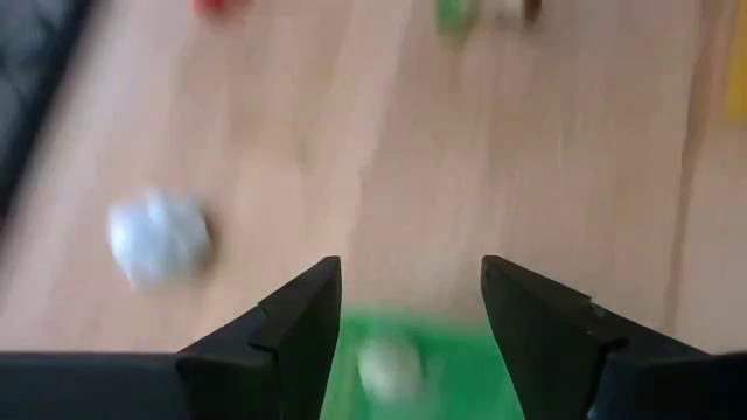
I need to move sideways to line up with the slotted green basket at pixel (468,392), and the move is 43 mm to the right.
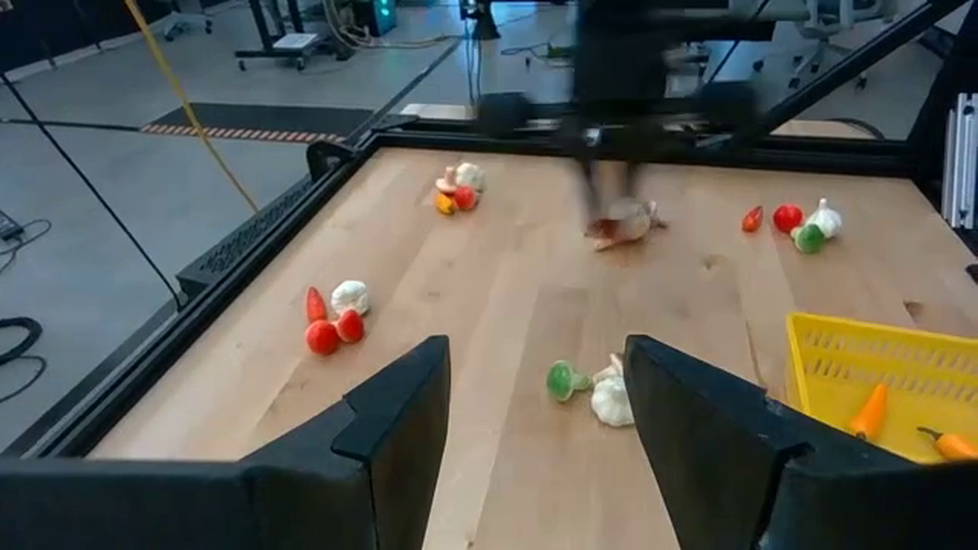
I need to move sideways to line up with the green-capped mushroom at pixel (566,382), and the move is 44 mm to the right.
